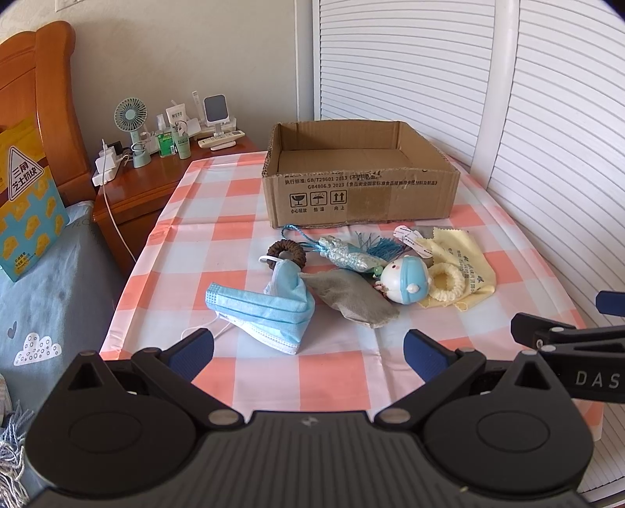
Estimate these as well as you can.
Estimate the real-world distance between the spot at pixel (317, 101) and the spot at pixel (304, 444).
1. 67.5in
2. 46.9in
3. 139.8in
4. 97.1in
2.

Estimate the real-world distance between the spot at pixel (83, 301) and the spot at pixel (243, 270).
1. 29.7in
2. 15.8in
2.

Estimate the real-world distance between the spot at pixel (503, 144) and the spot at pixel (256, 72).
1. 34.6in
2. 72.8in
1.

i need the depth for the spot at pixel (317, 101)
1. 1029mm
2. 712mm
1.

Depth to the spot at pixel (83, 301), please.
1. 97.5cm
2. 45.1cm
2.

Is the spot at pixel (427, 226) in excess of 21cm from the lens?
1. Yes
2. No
1.

